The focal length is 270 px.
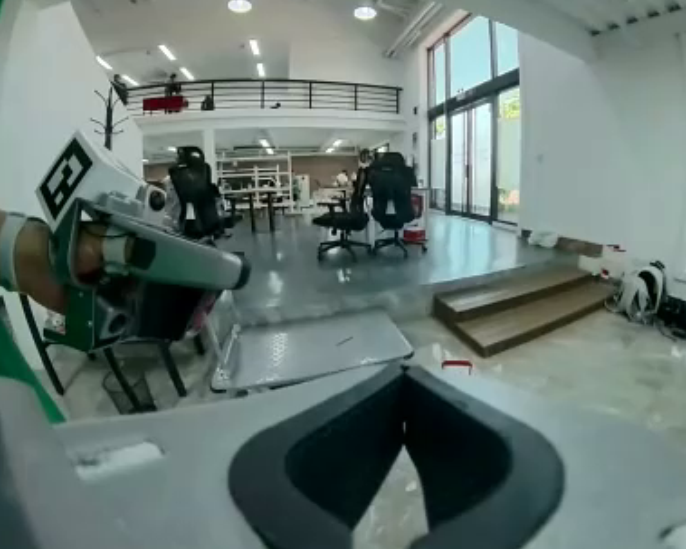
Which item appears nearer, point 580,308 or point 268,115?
point 580,308

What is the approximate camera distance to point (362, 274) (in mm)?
2487

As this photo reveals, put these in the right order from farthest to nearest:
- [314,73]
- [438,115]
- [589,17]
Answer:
1. [314,73]
2. [438,115]
3. [589,17]

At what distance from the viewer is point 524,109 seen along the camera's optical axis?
9.434 ft

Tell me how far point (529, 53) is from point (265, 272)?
4.464 metres

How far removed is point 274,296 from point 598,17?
13.181 ft

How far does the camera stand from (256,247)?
12.149 ft

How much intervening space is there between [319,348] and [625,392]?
1.794 metres

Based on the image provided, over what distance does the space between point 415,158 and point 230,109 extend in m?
4.948

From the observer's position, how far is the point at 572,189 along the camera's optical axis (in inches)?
96.42

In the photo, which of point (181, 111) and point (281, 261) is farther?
point (181, 111)

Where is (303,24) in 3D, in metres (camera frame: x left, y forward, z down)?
(1.419, 5.550, -6.454)

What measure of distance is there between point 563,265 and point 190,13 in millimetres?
9359

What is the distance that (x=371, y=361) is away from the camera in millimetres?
1469

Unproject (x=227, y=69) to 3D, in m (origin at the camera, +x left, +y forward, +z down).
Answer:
(3.381, 6.049, -5.243)

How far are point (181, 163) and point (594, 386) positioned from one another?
3512mm

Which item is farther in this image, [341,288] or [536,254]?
[536,254]

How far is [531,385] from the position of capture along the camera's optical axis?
4.208 feet

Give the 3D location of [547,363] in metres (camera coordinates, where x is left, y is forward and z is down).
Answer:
(-1.246, 1.398, 0.613)

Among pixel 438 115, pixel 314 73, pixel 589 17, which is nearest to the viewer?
pixel 589 17

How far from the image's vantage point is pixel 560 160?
99.33 inches

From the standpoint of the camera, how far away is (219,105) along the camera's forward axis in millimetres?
6286

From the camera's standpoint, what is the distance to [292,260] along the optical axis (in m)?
3.057
